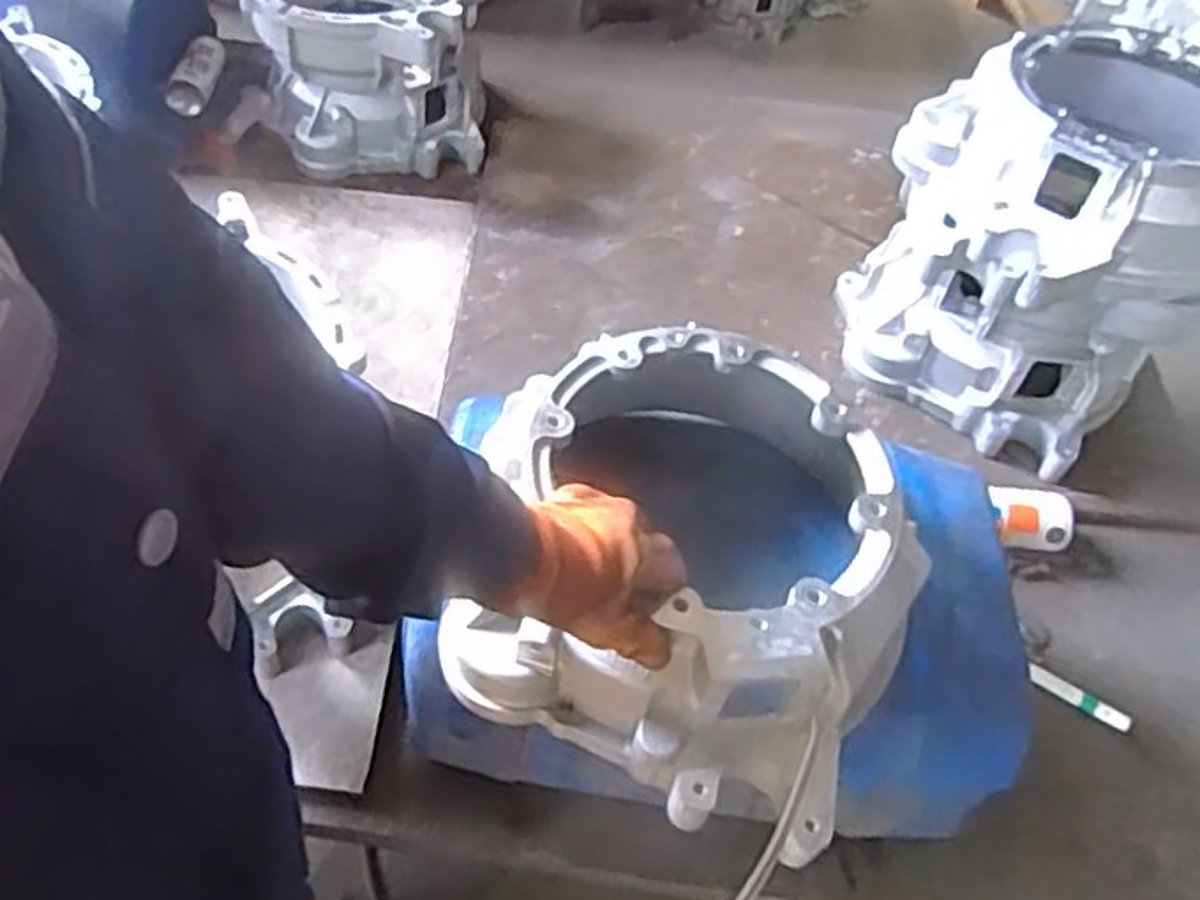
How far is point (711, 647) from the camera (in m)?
0.642
